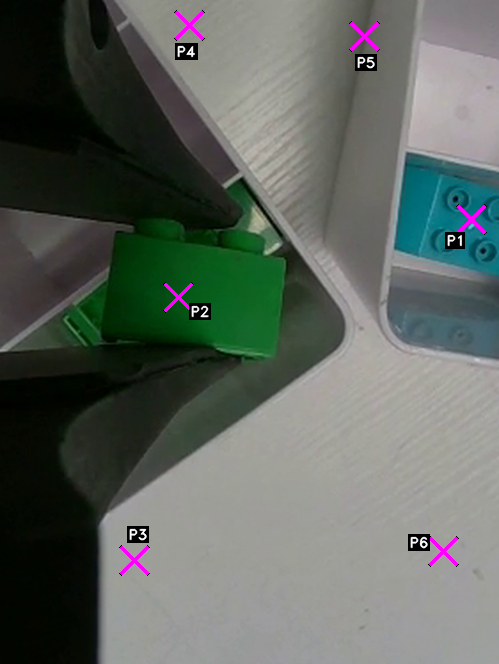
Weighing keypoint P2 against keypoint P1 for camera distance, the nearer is keypoint P2.
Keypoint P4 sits 0.273 meters from the camera.
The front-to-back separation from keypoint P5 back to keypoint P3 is 0.057 meters.
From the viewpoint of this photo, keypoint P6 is 0.335 meters away.
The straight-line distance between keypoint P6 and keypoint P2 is 0.256 meters.
